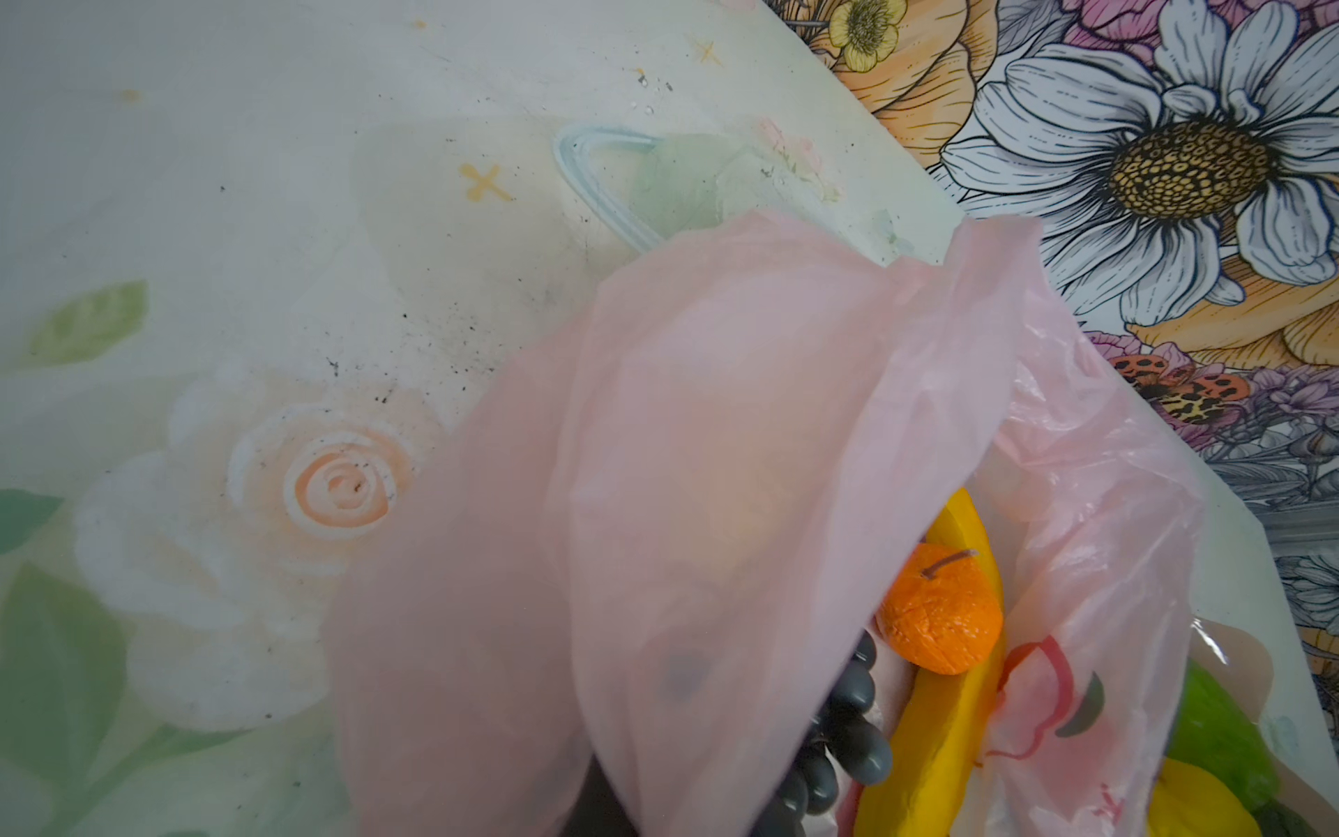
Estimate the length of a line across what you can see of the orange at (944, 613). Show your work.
Real size ~ 5.2 cm
Edges: (916, 664), (974, 560)
Size in the image = sqrt((974 - 916)**2 + (664 - 560)**2) = 119 px
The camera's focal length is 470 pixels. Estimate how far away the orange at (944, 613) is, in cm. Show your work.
Distance = focal length * real size / size in the image = 470 * 5.2 / 119 = 20.5 cm
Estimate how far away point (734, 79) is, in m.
0.34
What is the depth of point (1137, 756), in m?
0.18
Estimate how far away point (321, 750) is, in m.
0.13
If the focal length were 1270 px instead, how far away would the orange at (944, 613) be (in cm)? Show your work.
Distance = focal length * real size / size in the image = 1270 * 5.2 / 119 = 55.5 cm
